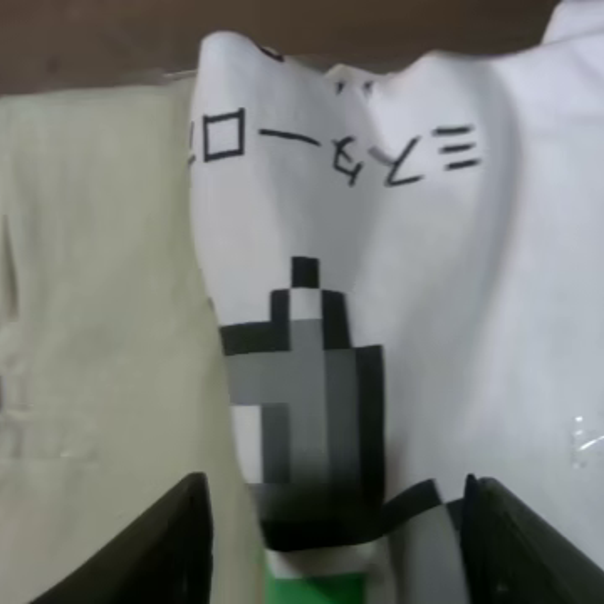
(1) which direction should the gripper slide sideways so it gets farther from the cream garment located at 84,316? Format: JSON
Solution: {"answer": "right"}
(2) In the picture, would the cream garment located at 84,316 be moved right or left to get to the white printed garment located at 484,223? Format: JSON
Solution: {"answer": "right"}
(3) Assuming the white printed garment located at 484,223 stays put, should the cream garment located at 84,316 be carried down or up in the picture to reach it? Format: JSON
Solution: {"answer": "up"}
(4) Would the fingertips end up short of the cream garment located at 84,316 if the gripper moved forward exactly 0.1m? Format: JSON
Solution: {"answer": false}
